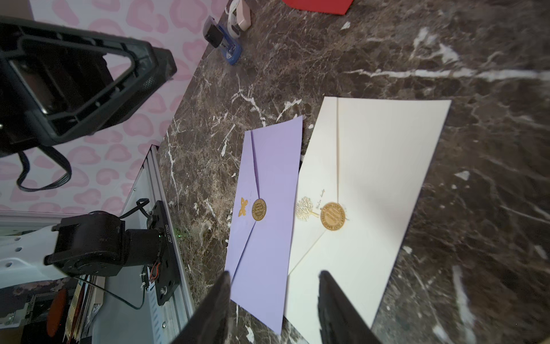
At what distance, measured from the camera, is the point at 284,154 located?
9.49 inches

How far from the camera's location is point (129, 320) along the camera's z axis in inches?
16.82

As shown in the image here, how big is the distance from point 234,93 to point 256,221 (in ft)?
0.734

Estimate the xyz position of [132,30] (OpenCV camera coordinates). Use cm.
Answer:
(-31.8, -30.0, 43.3)

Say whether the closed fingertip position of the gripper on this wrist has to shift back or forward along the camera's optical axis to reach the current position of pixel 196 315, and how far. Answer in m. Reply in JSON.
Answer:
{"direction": "back", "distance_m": 0.028}

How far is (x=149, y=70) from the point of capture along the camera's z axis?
123mm

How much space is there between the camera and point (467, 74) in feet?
0.473

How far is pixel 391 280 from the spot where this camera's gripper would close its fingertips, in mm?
109

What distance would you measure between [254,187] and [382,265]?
0.544 feet

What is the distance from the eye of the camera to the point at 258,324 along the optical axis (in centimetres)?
21.8

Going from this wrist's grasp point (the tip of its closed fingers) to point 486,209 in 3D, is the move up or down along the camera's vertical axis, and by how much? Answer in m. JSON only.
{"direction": "up", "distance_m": 0.028}

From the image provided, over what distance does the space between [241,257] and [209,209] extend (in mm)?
109

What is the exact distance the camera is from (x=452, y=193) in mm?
136

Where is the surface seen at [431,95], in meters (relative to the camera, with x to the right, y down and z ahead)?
(0.129, -0.059, 0.156)

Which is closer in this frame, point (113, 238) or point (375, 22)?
point (375, 22)

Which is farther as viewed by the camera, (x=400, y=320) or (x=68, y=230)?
(x=68, y=230)

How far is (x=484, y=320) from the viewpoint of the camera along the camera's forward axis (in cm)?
11.5

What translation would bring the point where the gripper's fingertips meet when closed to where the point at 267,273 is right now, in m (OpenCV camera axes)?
(-0.007, 0.058, 0.127)

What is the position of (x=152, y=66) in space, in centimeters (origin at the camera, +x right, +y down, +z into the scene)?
(-7.7, -6.4, 12.4)

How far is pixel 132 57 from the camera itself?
0.122m

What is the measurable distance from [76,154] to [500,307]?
2.551 feet

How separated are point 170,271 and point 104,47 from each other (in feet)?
1.104

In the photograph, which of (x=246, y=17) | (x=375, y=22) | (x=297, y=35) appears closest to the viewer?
(x=375, y=22)

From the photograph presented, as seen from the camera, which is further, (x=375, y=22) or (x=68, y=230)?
(x=68, y=230)

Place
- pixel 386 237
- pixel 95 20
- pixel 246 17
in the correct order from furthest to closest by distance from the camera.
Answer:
pixel 95 20 > pixel 246 17 > pixel 386 237

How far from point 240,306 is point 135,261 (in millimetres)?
235

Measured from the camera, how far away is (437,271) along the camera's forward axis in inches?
5.22
